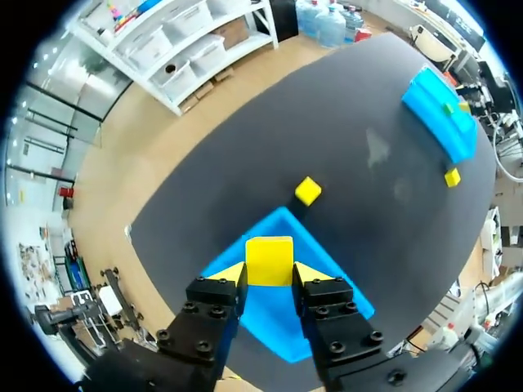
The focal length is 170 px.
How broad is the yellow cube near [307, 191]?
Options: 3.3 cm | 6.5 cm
3.3 cm
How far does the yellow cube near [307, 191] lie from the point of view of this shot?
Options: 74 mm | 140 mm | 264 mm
264 mm
